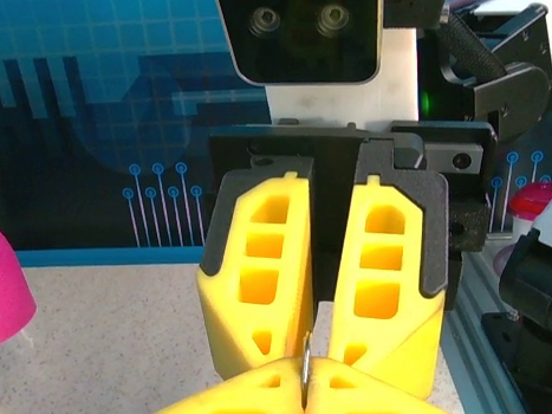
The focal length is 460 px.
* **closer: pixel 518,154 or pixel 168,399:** pixel 168,399
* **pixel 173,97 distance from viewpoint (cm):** 67.3
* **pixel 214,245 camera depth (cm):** 12.1
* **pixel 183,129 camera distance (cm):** 69.0
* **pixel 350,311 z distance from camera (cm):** 10.4
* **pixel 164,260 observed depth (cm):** 72.8
